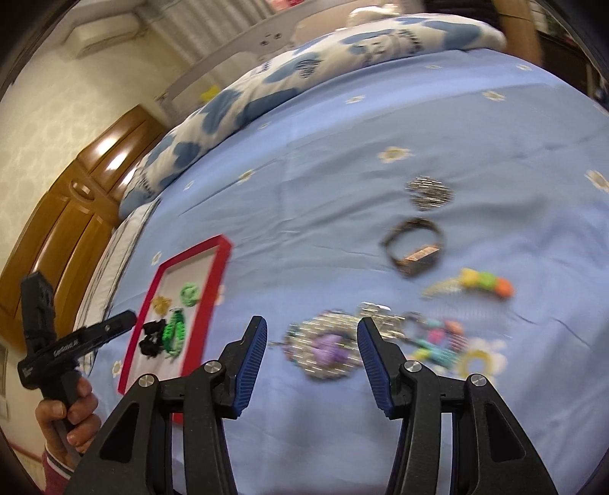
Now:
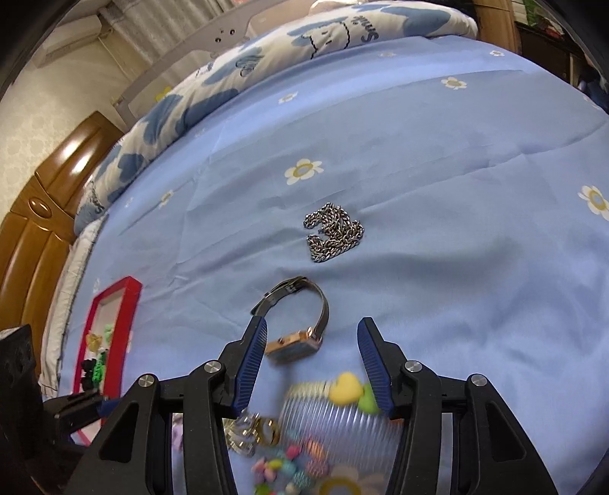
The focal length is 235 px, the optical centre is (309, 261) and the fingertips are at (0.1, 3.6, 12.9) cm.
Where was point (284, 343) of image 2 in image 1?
[417, 258]
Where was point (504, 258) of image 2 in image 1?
[542, 206]
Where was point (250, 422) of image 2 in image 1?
[392, 321]
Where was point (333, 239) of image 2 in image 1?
[432, 198]
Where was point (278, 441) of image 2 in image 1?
[420, 332]
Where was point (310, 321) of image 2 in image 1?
[430, 245]
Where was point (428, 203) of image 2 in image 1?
[494, 176]
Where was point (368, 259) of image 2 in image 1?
[463, 207]
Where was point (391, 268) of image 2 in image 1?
[478, 213]
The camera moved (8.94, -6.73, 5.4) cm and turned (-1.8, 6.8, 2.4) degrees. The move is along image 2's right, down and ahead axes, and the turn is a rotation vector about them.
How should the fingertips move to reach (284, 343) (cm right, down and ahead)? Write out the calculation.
In image 1: (417, 258)
Lens distortion: too large to triangulate
Depth by eye ~ 14.0 cm
Right of the camera ~ -1.6 cm
Down from the camera ~ 5.1 cm
From the fingertips = (right, down, depth) - fingertips = (-1.6, 5.1, 14.0) - (0.1, 3.6, 12.9) = (-1.7, 1.5, 1.1) cm
Would closing now pinch that exact spot? maybe
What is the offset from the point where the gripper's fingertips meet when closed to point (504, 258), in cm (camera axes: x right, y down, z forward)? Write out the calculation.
In image 1: (542, 206)
Lens distortion: too large to triangulate
Depth by eye ~ 11.3 cm
Right of the camera ~ 12.6 cm
Down from the camera ~ -0.2 cm
From the fingertips = (right, down, depth) - fingertips = (12.6, -0.2, 11.3) - (0.1, 3.6, 12.9) = (12.5, -3.8, -1.6) cm
Would closing now pinch that exact spot? no
